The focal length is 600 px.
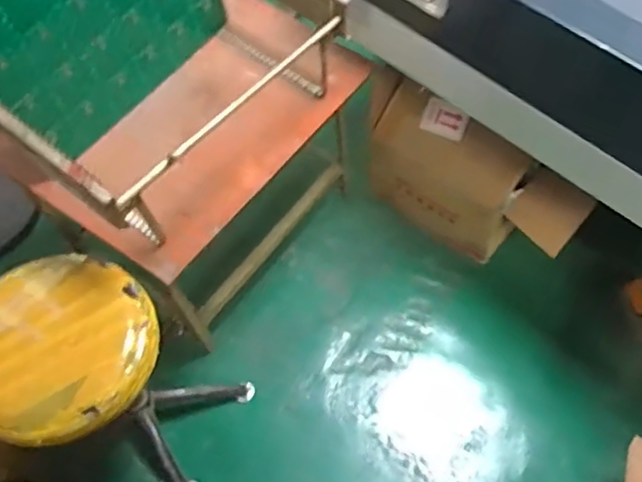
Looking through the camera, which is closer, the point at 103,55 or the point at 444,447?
the point at 103,55

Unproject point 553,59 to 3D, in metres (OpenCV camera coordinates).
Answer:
(0.396, -0.303, 0.994)

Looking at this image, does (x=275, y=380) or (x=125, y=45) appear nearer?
(x=125, y=45)

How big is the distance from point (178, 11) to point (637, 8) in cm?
85.7

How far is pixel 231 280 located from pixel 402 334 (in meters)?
0.454

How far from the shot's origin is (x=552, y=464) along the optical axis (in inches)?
53.52

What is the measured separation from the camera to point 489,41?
1.053 meters

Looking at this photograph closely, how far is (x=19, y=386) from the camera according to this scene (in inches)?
39.85

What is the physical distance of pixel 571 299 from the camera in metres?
1.508

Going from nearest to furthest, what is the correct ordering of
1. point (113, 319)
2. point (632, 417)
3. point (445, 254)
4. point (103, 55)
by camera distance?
point (113, 319) < point (103, 55) < point (632, 417) < point (445, 254)

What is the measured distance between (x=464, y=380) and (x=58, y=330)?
3.021ft

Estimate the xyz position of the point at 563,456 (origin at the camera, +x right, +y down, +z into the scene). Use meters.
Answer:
(0.600, 0.532, 1.366)

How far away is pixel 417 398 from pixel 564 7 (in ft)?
3.086

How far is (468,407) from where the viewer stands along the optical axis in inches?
56.37

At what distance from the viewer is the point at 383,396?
147.0cm

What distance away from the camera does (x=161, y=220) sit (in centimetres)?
114.2

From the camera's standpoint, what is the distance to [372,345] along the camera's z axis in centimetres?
153.3

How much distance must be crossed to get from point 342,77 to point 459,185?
1.329ft

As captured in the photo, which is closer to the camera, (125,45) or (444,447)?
(125,45)

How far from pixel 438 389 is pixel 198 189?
2.498 feet

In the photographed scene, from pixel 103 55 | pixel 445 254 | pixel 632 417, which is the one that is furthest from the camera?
pixel 445 254

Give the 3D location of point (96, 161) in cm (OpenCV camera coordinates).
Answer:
(-42.4, -14.6, 124.8)

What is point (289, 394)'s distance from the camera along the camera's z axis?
148.5 centimetres
